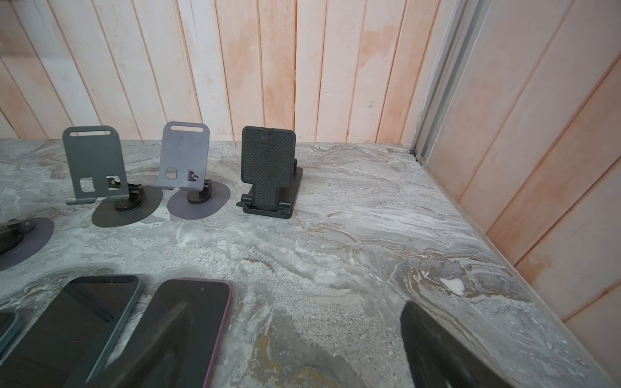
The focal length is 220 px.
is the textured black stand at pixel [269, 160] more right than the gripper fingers no
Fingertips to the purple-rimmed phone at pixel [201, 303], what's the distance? 14.3 cm in a straight line.
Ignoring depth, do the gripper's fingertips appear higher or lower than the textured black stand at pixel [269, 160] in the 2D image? In the 2D image, the gripper's fingertips appear lower than the textured black stand at pixel [269, 160].
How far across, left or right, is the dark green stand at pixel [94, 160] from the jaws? Something like 24.1 cm to the left.
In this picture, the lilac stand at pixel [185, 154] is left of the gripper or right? The answer is left.
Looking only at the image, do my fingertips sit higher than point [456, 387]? Yes.
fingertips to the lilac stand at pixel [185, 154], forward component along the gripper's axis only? 20.1 cm ahead.
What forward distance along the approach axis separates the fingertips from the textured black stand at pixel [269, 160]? Something like 20.1 cm.
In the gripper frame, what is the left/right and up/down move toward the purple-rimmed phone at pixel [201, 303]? It's 9.0 cm to the left and 8.6 cm down in the gripper's frame.
